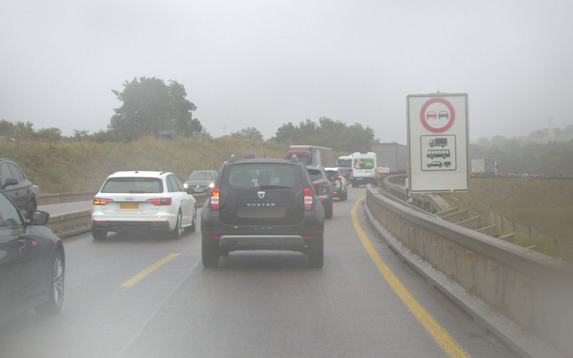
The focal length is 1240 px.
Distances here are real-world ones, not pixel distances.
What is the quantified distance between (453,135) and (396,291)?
335 centimetres

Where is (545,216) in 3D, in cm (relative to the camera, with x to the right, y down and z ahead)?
(521, 75, 2491)

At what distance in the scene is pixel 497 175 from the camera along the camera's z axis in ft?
82.4

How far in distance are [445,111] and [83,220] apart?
7.59 meters

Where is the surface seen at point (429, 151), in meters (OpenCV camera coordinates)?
(2.90, -0.55, 25.22)

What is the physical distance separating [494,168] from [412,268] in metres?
2.61

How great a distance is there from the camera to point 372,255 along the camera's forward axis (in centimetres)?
2529

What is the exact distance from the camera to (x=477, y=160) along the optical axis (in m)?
25.2

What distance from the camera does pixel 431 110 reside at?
2525 cm

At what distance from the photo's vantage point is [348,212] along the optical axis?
25.4m

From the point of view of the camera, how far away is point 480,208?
82.5 ft

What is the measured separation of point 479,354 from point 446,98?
5177 millimetres

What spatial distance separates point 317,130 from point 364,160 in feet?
3.73

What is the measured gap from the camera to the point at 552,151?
24.9m

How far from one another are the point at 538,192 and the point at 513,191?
0.49 meters

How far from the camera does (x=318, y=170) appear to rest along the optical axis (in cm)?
2546

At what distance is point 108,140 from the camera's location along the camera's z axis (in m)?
24.4

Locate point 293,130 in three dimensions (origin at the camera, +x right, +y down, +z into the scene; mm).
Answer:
(139, -997, 25483)
